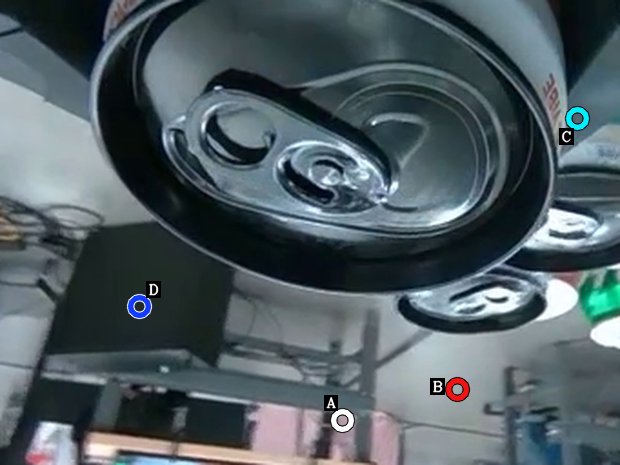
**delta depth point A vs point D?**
About 0.72 metres.

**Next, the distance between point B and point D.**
About 2.38 metres.

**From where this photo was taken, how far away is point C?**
About 0.08 metres.

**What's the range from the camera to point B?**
About 3.87 metres.

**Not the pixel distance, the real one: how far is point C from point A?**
About 3.10 metres.

